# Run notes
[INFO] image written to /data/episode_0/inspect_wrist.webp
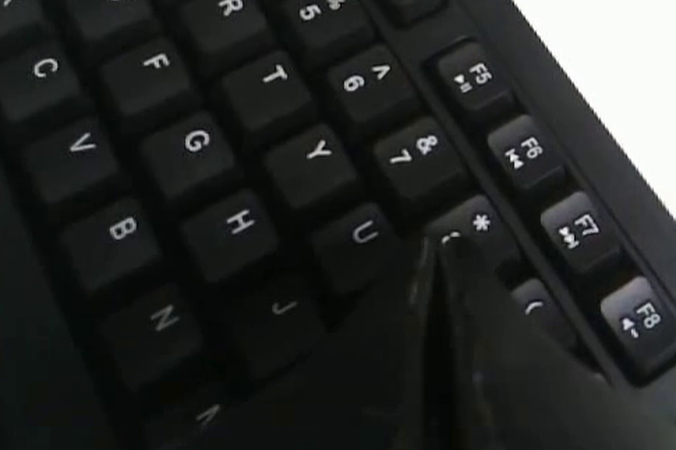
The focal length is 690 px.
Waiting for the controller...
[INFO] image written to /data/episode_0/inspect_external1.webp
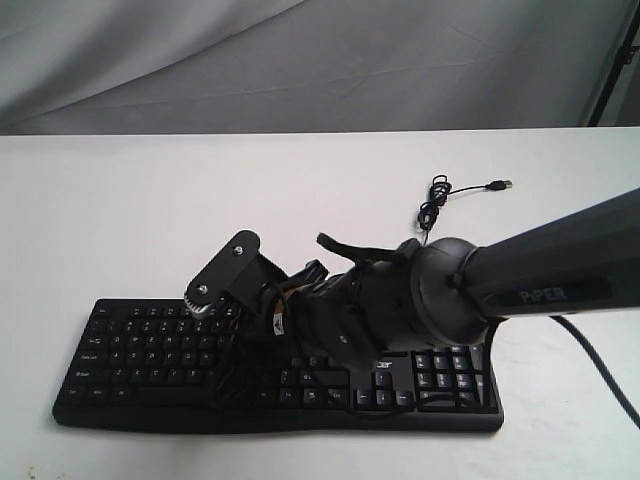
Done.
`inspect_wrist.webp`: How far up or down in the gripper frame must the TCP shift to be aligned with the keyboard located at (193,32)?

The keyboard located at (193,32) is 1.7 inches up.

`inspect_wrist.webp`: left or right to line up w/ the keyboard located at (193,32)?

Left, judging by the image.

